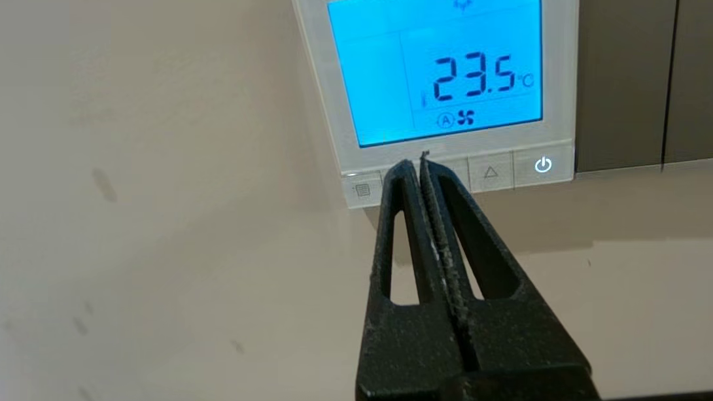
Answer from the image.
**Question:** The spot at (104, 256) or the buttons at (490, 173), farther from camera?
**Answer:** The spot at (104, 256) is deeper.

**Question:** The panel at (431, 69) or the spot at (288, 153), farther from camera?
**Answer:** The spot at (288, 153) is deeper.

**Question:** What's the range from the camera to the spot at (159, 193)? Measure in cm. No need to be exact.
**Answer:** Maybe 18 cm.

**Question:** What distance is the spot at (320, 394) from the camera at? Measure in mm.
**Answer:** Looks like 233 mm.

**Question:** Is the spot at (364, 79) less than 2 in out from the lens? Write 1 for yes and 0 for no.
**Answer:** 0

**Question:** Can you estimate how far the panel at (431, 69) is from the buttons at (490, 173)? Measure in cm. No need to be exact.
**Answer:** Estimated: 4 cm.

